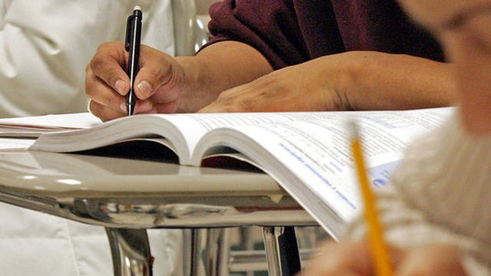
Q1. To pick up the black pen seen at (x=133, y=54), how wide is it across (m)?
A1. 0.01m

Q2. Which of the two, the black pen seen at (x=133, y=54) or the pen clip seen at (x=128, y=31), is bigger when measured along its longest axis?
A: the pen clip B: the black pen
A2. B

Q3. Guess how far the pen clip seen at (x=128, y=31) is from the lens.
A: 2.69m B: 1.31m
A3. B

